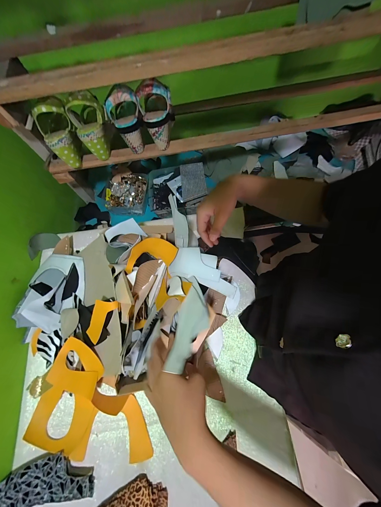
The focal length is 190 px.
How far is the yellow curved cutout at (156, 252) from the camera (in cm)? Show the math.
Opposite edges: (128, 258), (177, 250)
True size across the line of sight ≈ 11.1 cm
Apparent size = √((177 - 128)² + (258 - 250)²) = 50 px
Distance = focal length · true size / apparent size = 190 · 11.1 / 50 = 42.2 cm
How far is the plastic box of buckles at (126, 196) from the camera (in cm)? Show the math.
Opposite edges: (105, 194), (146, 194)
True size across the line of sight ≈ 16.2 cm
Apparent size = 146 - 105 = 41 px
Distance = focal length · true size / apparent size = 190 · 16.2 / 41 = 75.1 cm
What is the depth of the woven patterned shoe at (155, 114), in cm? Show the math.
Opposite edges: (148, 78), (166, 150)
True size across the line of sight ≈ 18.6 cm
Apparent size = √((166 - 148)² + (150 - 78)²) = 74 px
Distance = focal length · true size / apparent size = 190 · 18.6 / 74 = 47.8 cm
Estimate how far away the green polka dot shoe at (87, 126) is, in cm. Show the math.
Opposite edges: (75, 91), (107, 160)
True size across the line of sight ≈ 19.3 cm
Apparent size = √((107 - 75)² + (160 - 91)²) = 76 px
Distance = focal length · true size / apparent size = 190 · 19.3 / 76 = 48.2 cm
